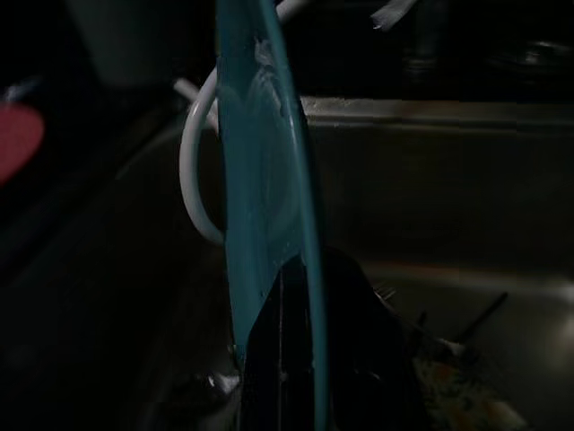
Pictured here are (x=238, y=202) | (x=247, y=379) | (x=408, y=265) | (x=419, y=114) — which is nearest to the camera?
(x=247, y=379)

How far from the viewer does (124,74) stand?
1.218 feet

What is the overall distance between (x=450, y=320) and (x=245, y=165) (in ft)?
1.089

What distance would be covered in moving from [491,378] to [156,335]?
342 millimetres

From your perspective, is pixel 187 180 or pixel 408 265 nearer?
pixel 187 180

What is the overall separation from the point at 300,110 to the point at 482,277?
0.433m

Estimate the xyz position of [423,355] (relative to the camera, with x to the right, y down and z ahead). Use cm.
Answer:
(14.2, 15.5, 37.2)

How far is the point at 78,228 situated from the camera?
0.899ft

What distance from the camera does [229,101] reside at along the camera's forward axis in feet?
0.600

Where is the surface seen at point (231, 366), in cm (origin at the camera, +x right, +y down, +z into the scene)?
(-5.9, 16.7, 37.2)

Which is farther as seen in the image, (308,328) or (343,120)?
(343,120)

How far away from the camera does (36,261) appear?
241 mm

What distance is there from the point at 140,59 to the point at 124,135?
0.087 metres

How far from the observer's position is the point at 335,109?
1.183 ft

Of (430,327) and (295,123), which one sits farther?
(430,327)

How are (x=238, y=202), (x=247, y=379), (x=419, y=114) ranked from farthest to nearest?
(x=419, y=114)
(x=238, y=202)
(x=247, y=379)

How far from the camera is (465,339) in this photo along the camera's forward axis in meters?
0.382

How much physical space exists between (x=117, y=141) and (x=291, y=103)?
307mm

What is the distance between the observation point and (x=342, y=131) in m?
0.363

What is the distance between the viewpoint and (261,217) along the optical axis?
17.5 cm

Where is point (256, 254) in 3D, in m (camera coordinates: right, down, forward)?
(-0.016, 0.025, 0.185)

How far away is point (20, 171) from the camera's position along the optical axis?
261 millimetres
